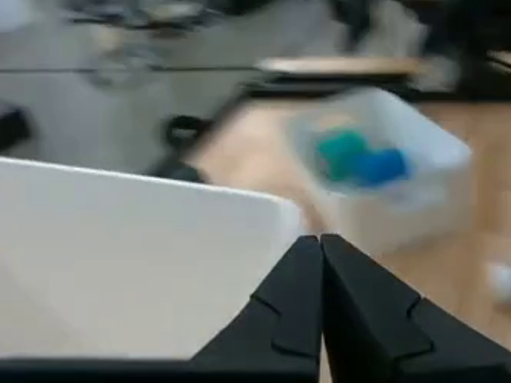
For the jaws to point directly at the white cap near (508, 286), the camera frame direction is down.
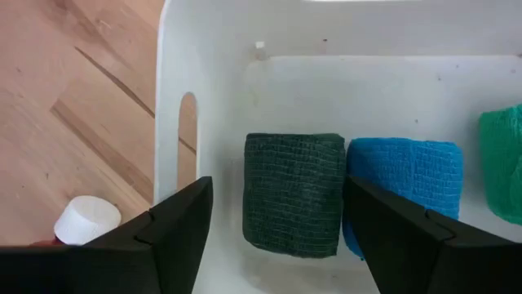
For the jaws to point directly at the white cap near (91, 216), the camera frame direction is down.
